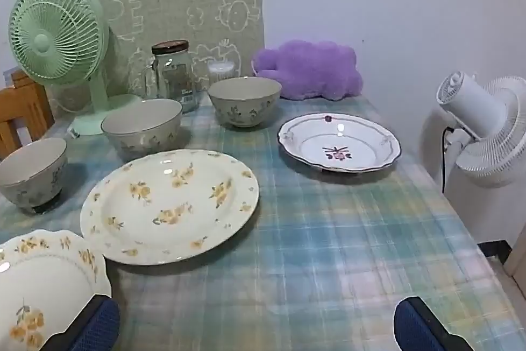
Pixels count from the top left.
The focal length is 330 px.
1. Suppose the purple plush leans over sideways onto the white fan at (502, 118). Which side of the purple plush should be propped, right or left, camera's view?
Right.
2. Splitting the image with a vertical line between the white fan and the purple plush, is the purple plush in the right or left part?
Left.
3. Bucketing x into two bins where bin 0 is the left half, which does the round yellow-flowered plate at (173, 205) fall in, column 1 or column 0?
Column 0.
